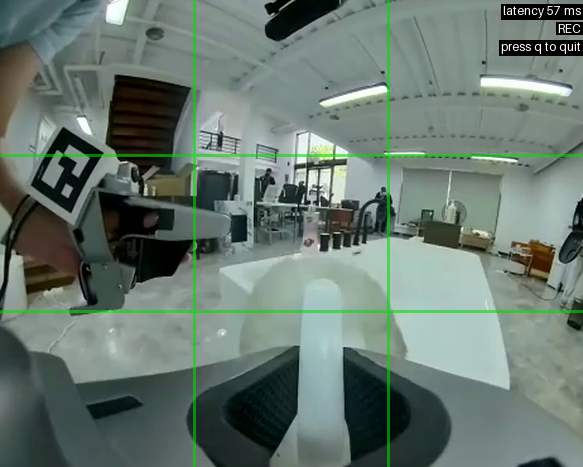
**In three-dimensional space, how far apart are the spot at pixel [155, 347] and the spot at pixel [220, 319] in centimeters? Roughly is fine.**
Approximately 45 centimetres.

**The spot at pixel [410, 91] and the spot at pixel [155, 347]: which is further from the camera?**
The spot at pixel [410, 91].

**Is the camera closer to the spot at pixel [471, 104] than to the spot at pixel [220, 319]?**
No.

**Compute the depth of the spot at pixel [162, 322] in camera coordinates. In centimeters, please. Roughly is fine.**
Approximately 115 centimetres.

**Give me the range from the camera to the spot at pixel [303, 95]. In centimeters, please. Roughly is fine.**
Approximately 339 centimetres.

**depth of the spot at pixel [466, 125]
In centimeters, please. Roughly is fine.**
Approximately 281 centimetres.

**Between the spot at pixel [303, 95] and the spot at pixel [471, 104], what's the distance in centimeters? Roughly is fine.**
Approximately 295 centimetres.

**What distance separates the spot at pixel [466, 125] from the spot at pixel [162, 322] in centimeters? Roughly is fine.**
Approximately 560 centimetres.

